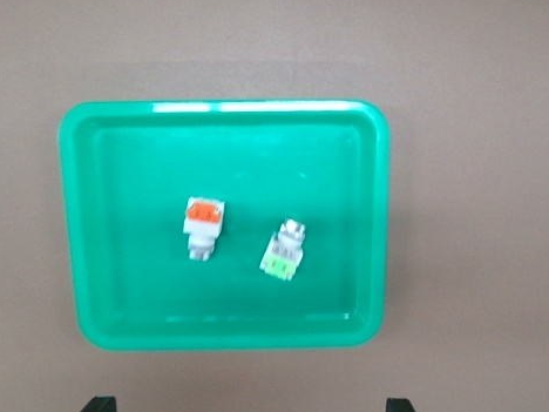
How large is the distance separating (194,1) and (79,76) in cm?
14.1

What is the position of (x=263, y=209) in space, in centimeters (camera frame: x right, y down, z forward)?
(-1.2, 0.5, 50.1)

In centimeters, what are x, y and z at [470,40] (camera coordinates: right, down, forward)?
(20.3, -17.1, 47.6)

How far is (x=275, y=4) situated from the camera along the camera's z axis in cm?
47.1

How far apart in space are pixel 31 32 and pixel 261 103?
246 mm

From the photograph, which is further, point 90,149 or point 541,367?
point 541,367

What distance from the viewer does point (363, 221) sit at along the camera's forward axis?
0.492 metres

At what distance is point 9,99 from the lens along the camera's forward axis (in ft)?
1.581

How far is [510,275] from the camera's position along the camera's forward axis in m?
0.511

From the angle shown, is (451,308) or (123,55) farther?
(451,308)

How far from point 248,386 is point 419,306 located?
22.2 cm

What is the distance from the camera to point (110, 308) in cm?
51.2

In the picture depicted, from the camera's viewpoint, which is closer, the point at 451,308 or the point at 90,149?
the point at 90,149

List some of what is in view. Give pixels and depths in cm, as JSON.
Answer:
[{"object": "tray", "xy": [90, 220], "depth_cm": 48.5}]

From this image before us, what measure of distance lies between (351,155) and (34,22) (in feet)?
1.149

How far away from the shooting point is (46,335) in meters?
0.517

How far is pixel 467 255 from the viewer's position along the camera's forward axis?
1.664ft

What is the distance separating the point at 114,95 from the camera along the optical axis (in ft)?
1.583
